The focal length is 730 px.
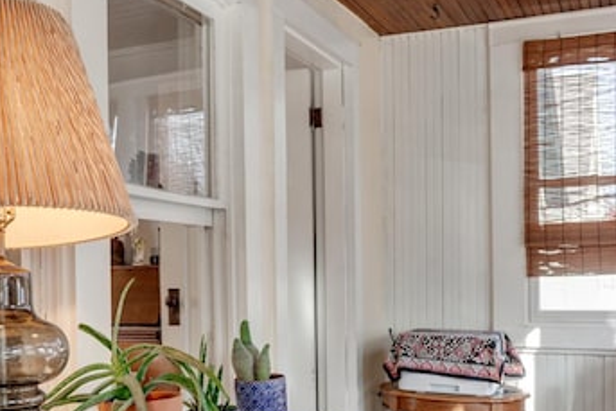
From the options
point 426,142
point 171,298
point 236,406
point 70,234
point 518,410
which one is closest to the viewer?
point 70,234

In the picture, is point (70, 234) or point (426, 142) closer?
point (70, 234)

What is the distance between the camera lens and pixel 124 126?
2.05 meters

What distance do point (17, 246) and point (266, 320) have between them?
4.36 feet

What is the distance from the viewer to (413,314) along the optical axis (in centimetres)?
386

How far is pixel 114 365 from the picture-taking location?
4.86 feet

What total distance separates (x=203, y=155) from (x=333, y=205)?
1.33m

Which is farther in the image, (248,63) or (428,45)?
(428,45)

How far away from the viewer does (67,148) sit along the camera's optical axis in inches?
40.9

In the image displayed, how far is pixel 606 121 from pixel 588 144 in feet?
0.43

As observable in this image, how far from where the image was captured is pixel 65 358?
3.91 feet

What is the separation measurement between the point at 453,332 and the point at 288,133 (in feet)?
4.16

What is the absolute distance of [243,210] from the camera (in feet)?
8.09

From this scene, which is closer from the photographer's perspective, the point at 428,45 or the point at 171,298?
the point at 171,298

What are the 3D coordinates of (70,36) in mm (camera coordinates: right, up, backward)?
(-369, 261, -1154)

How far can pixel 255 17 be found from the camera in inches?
105

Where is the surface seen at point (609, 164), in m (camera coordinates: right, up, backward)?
(1.41, 0.19, -3.56)

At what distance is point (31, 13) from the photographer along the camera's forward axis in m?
1.09

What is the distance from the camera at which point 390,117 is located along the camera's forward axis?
13.1ft

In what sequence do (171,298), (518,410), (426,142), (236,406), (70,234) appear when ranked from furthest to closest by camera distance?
(426,142)
(518,410)
(171,298)
(236,406)
(70,234)

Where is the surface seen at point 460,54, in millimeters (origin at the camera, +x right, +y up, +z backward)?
(774, 761, -3877)

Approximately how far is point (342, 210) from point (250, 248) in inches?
47.3

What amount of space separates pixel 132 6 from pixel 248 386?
1.15 meters
